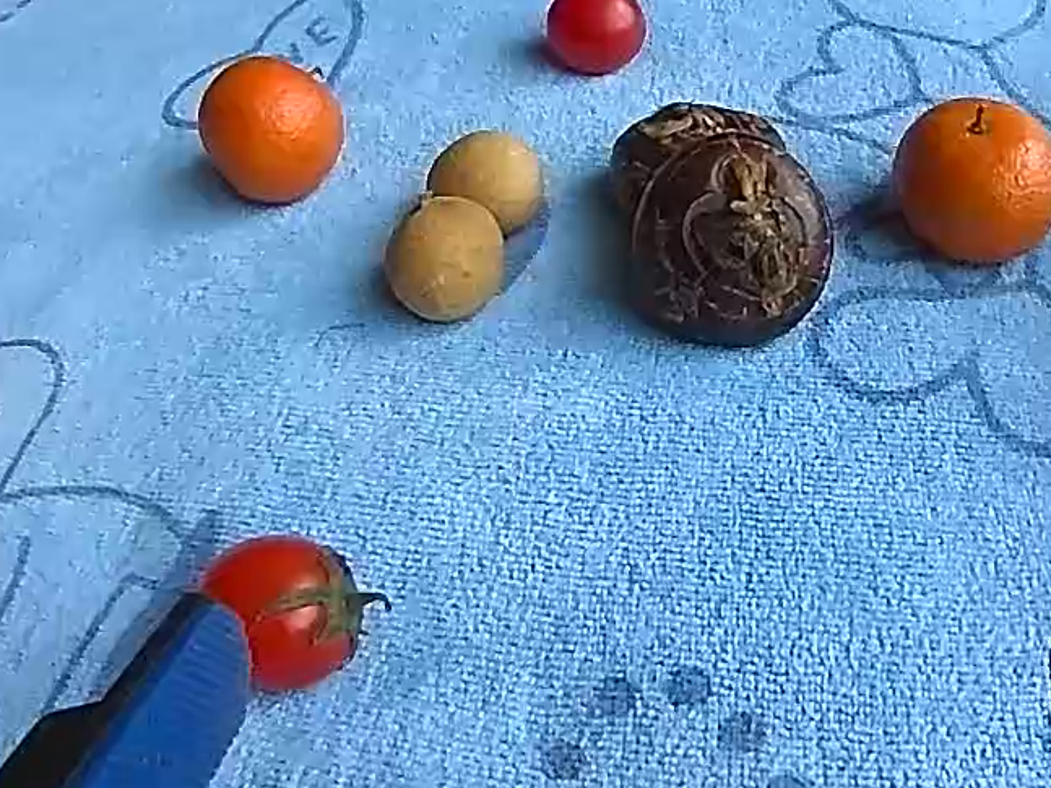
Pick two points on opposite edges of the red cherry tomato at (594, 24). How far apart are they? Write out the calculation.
True span ~ 2.9 cm
Edge pixels: (546, 24), (645, 24)
Span in pixels = 645 - 546 = 99 px
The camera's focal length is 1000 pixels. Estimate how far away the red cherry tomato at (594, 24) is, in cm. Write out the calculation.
Distance = focal length * true span / span in pixels = 1000 * 2.9 / 99 = 29.3 cm
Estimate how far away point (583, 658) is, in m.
0.157
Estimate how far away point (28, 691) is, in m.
0.147
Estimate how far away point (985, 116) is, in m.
0.208
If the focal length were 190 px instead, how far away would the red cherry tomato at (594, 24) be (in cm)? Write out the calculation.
Distance = focal length * true span / span in pixels = 190 * 2.9 / 99 = 5.6 cm
